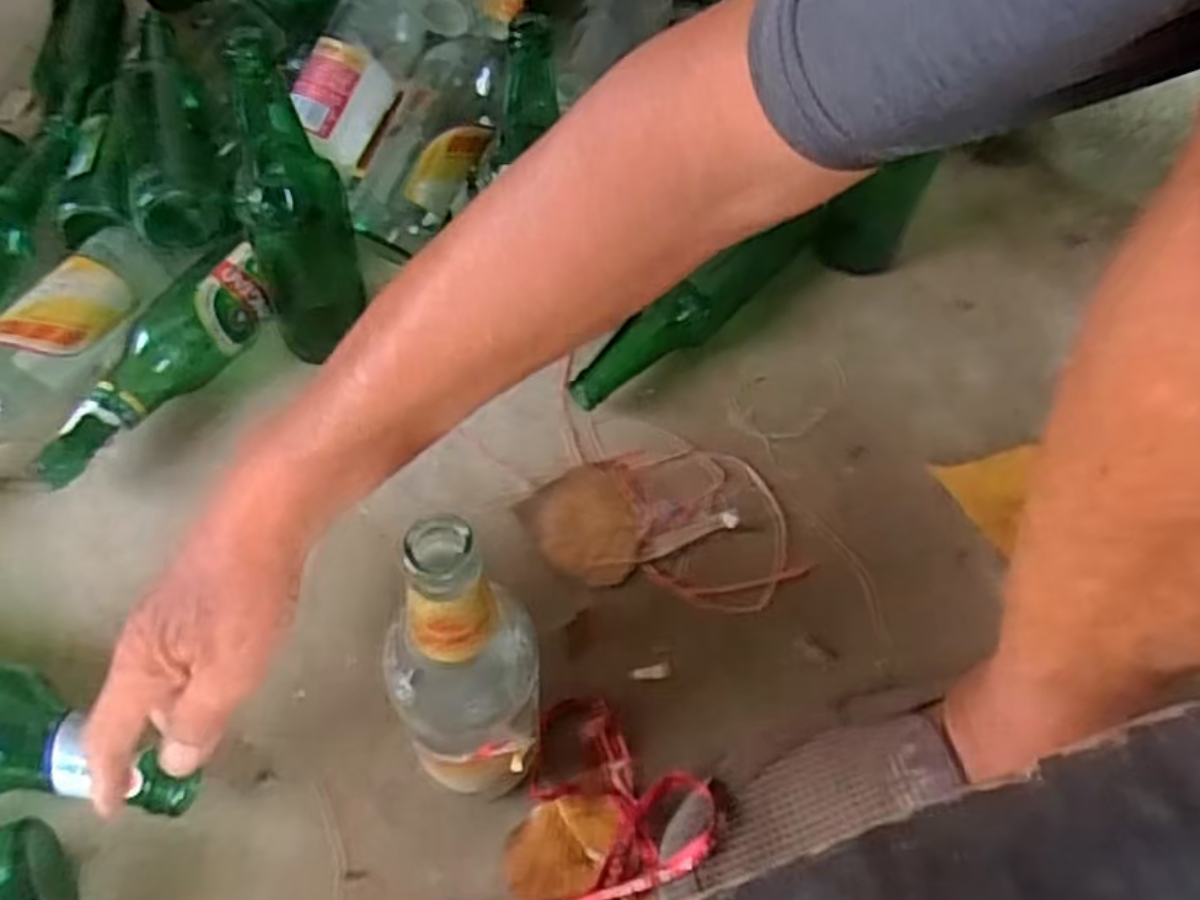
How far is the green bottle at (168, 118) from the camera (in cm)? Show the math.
Endpoints: (144, 12), (208, 247)
Real span ≈ 19.6 cm
Span in pixels = √((208 - 144)² + (247 - 12)²) = 244 px
Focal length ≈ 910 px
Depth = focal length · real span / span in pixels = 910 · 19.6 / 244 = 73.1 cm
